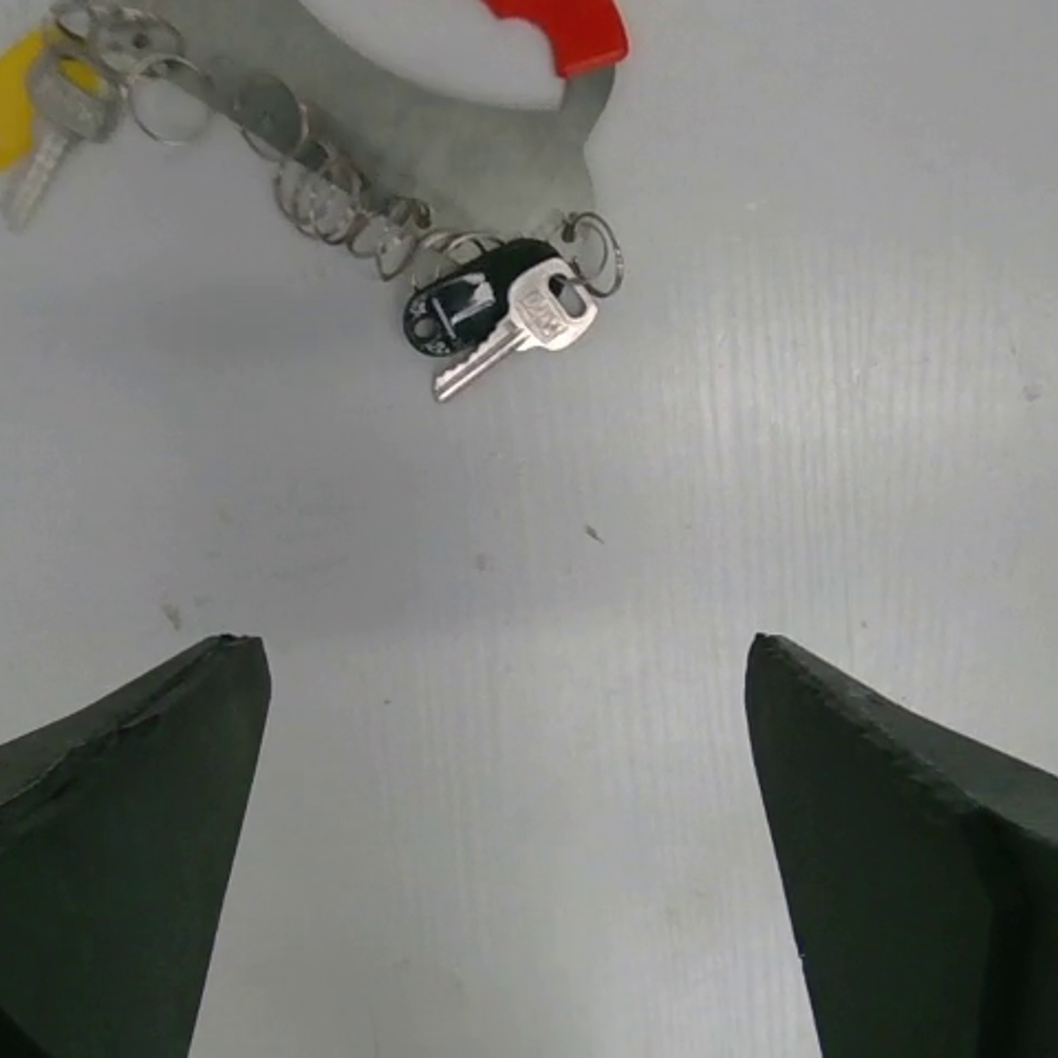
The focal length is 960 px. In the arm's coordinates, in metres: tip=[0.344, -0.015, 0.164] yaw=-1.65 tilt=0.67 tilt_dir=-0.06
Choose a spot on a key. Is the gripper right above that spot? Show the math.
Key: at (541, 325)
Where the gripper would land: (513, 500)
Error right in the image ≈ 0.007 m
Error up in the image ≈ 0.052 m
Image right, in the arm's axes = (cos(yaw), sin(yaw)) = (cos(-1.65), sin(-1.65)) = (-0.079, -0.997)
Image up, in the arm's axes = (-sin(yaw), cos(yaw)) = (0.997, -0.079)
Move = error right · image right + error up · image up = 0.007 · (-0.079, -0.997) + 0.052 · (0.997, -0.079) = (0.051, -0.011) m
Goal = tip + move = (0.344, -0.015) + (0.051, -0.011) = (0.395, -0.026) m
Distance to move = √(0.051² + (-0.011)²) = 0.052 m
Lined up (within 0.02 m)? 0.052 ≥ 0.02, so no
